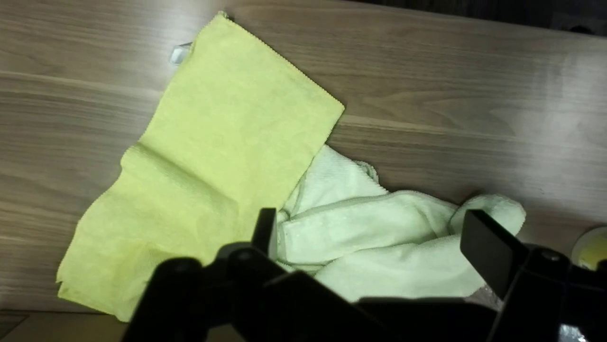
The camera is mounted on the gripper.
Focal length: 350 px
The depth of the pale cloth at (396,249) is 0.36 meters.
The spot at (328,242) has a depth from the camera of 0.36 meters.
The estimated depth of the spot at (287,79) from the camera is 0.34 meters.
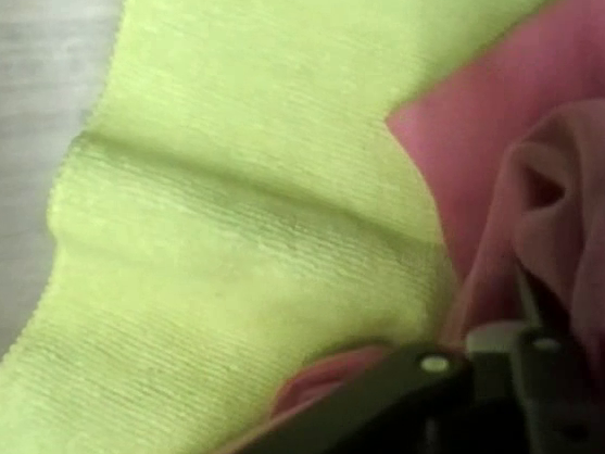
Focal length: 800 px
The depth of the yellow cloth at (287,76) is 0.22 meters.
The spot at (73,196) has a depth from the camera of 0.21 meters.
The estimated depth of the spot at (257,72) from the camera is 0.22 meters.
